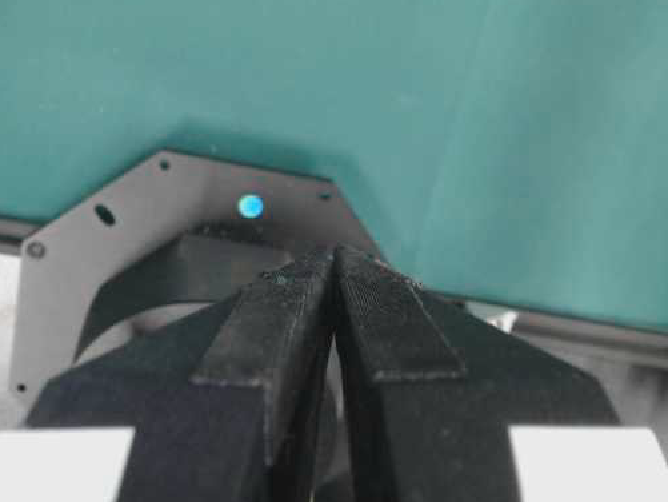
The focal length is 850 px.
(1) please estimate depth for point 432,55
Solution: Maybe 0.405 m.
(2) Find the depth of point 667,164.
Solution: 0.437 m, roughly.
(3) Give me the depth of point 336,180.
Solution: Maybe 0.427 m.
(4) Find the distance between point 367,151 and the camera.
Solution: Approximately 0.421 m.
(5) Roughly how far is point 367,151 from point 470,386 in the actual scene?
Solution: It's about 0.347 m.
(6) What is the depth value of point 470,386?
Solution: I'd estimate 0.080 m.
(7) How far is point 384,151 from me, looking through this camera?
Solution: 0.422 m from the camera.
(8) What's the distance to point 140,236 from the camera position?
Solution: Its depth is about 0.415 m.
